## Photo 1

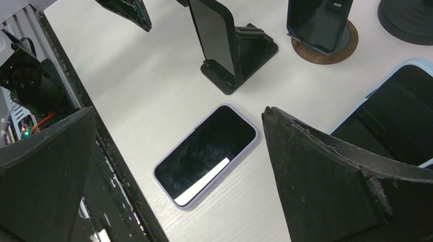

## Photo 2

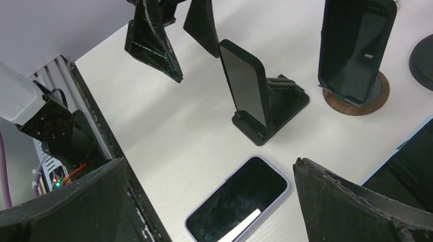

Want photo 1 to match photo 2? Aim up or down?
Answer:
up
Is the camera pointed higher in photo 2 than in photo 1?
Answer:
yes
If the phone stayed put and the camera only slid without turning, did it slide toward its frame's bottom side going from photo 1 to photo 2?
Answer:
no
